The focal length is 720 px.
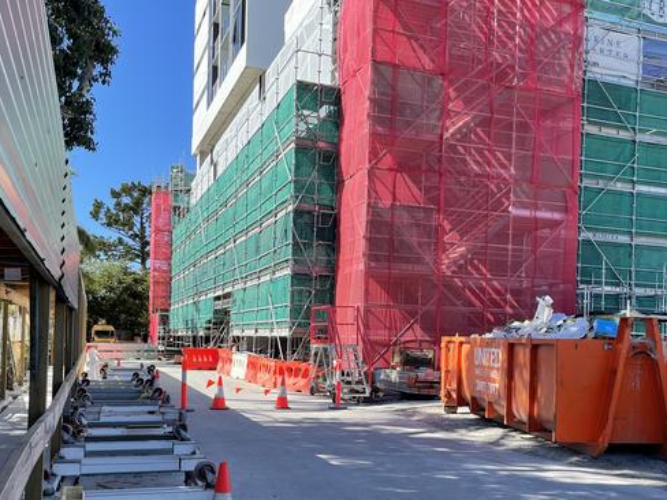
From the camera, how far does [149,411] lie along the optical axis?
1075 cm

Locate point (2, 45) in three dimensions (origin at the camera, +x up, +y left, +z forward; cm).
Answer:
(75, 122, 269)

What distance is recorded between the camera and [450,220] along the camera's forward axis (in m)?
22.9

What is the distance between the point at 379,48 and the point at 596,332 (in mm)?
13641

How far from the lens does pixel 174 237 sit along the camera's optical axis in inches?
2357

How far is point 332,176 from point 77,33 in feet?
46.2

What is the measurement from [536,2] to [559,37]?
1441mm

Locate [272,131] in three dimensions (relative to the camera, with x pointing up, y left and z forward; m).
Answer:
(4.71, 2.42, 28.90)

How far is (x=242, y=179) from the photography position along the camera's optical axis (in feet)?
114

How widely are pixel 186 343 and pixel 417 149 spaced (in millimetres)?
32854

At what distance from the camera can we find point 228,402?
1841cm

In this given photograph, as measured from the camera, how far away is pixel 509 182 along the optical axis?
23499 millimetres

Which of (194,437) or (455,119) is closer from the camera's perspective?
(194,437)

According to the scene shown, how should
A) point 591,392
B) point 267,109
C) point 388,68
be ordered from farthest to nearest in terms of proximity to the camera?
point 267,109
point 388,68
point 591,392

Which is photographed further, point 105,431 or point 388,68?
point 388,68

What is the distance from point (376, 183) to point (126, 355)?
26.3 m

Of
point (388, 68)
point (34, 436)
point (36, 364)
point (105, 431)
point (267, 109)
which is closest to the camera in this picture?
point (34, 436)

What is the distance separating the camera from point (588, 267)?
27.3 metres

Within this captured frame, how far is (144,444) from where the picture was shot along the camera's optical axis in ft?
27.3

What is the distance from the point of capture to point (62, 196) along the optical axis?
267 inches

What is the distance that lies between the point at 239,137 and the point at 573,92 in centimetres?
1858

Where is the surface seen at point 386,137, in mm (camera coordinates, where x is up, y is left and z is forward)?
(3505, -1636, 22498)

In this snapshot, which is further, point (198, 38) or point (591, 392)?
point (198, 38)
